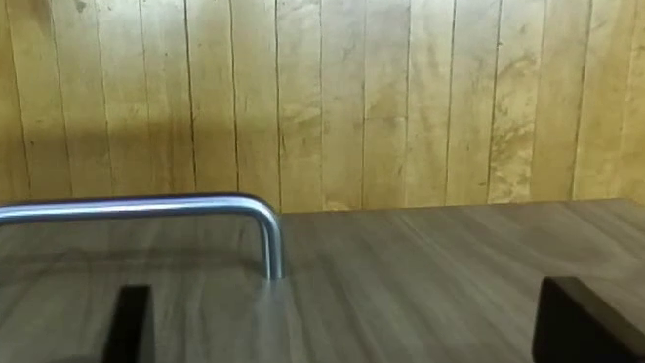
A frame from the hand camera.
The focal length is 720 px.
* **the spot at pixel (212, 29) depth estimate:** 0.958 m.
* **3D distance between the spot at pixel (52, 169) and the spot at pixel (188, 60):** 0.245 m.
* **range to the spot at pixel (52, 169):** 0.970 m.
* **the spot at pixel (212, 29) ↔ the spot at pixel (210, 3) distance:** 0.033 m.
